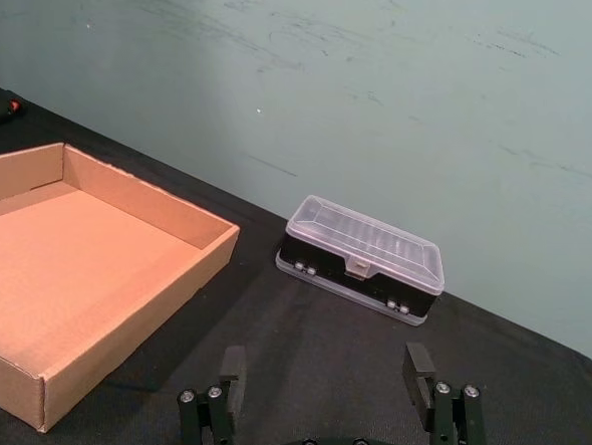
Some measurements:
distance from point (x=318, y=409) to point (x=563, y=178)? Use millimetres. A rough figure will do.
561
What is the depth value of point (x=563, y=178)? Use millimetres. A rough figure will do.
609
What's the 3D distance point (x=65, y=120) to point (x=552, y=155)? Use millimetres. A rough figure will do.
714
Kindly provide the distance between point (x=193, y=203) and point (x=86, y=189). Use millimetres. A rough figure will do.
109
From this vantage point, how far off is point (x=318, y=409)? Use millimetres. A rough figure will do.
268
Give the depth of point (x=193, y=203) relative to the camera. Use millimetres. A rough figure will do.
450
